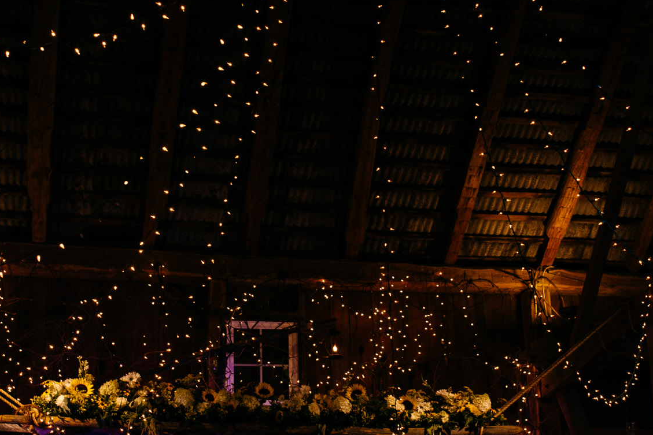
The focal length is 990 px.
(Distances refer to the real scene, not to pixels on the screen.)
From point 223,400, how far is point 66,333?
2219mm

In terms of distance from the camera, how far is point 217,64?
8.80m

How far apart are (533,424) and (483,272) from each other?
5.15 ft

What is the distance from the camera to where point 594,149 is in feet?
31.0

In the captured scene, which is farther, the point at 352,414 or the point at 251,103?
the point at 251,103

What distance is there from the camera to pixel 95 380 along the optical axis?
867 centimetres

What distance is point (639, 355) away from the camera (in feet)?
29.0

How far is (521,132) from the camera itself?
9384 mm

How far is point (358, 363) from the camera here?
918cm

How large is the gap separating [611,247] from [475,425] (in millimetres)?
3300

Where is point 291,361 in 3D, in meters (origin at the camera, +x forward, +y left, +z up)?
(9.13, 0.33, -1.34)

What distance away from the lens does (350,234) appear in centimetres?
945

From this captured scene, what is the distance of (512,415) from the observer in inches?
366

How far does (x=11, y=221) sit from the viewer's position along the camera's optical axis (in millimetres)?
9062

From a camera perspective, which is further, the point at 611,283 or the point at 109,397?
the point at 611,283

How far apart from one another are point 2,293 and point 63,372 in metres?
0.90

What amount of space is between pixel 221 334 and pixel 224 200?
1.25m

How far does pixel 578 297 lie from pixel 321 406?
12.0ft

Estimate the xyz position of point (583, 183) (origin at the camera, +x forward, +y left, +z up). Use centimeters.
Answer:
(960, -250, 33)

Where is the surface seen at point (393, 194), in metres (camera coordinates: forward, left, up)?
(9.51, -0.64, 0.22)
